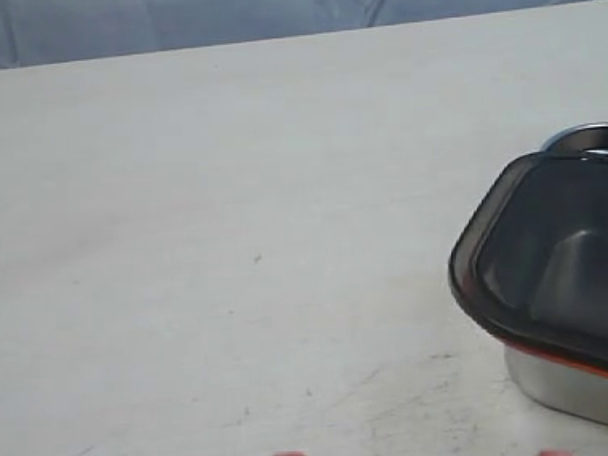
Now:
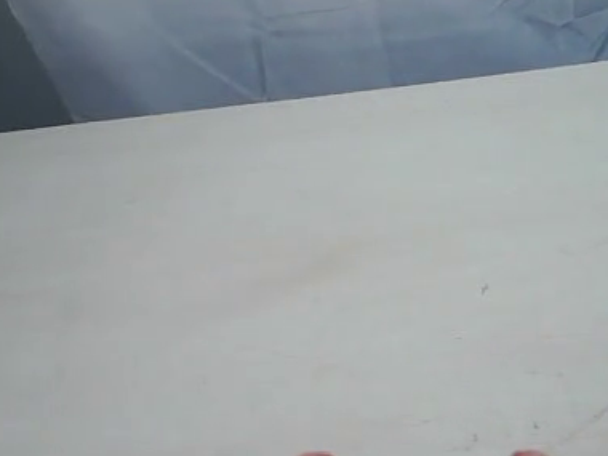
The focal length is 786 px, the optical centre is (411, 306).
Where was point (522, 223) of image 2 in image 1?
[295, 190]
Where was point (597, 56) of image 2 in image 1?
[371, 21]
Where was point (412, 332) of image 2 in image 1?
[180, 308]
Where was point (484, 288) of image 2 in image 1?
[256, 259]
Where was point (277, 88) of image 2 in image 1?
[30, 53]
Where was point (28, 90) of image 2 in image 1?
out of view
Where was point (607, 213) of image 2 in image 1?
[378, 178]
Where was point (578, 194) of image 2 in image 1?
[350, 159]
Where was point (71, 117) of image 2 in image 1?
out of view
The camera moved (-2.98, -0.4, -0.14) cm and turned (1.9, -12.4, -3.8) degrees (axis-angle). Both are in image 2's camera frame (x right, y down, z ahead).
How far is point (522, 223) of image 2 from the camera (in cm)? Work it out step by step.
In image 1: (295, 190)
Lens distortion: small
Corrected for the turn = (295, 190) rotated by (-1.9, 12.4, 3.8) degrees = (473, 216)
Parallax in x = 473 - 522 = -49 px
Pixels from centre = 473 - 411 = 62 px
Depth = (focal length * move right - pixels from centre * move ahead) / parallax = (786 * (-2.98) - 62 * (-0.14)) / (-49) = (-2342.28 - (-8.68)) / (-49) = -2333.6 / (-49) = 47.6 cm
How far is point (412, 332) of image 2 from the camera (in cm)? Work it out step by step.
In image 1: (180, 308)
Lens distortion: small
Corrected for the turn = (180, 308) rotated by (-1.9, 12.4, 3.8) degrees = (356, 324)
Parallax in x = 356 - 412 = -56 px
Pixels from centre = 356 - 411 = -55 px
Depth = (focal length * move right - pixels from centre * move ahead) / parallax = (786 * (-2.98) - (-55) * (-0.14)) / (-56) = (-2342.28 - 7.7) / (-56) = -2349.98 / (-56) = 42.0 cm
